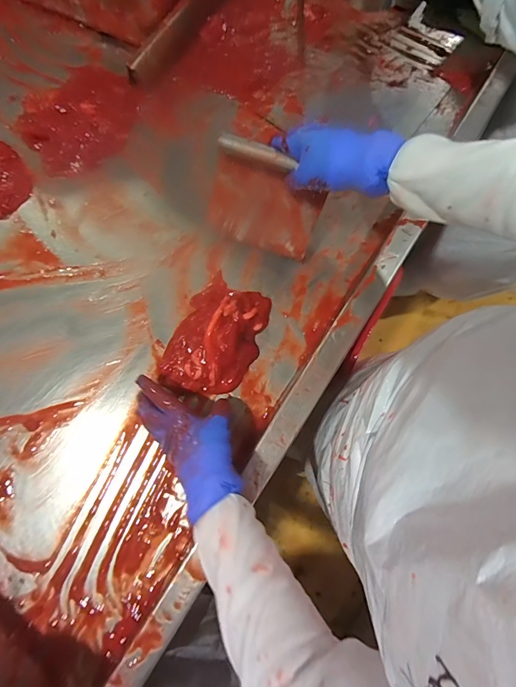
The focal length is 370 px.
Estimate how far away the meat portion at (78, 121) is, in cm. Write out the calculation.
Edges: (28, 146), (136, 88)
Actual size ≈ 20.7 cm
Apparent size = √((136 − 28)² + (146 − 88)²) = 123 px
Distance = focal length × actual size / apparent size = 370 × 20.7 / 123 = 62.3 cm
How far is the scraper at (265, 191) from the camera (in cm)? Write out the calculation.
Edges: (217, 166), (324, 204)
Actual size ≈ 15.4 cm
Apparent size = √((324 − 217)² + (204 − 166)²) = 114 px
Distance = focal length × actual size / apparent size = 370 × 15.4 / 114 = 50.0 cm
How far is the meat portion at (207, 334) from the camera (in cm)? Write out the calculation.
Edges: (245, 291), (190, 393)
Actual size ≈ 16.7 cm
Apparent size = √((245 − 190)² + (393 − 291)²) = 116 px
Distance = focal length × actual size / apparent size = 370 × 16.7 / 116 = 53.3 cm
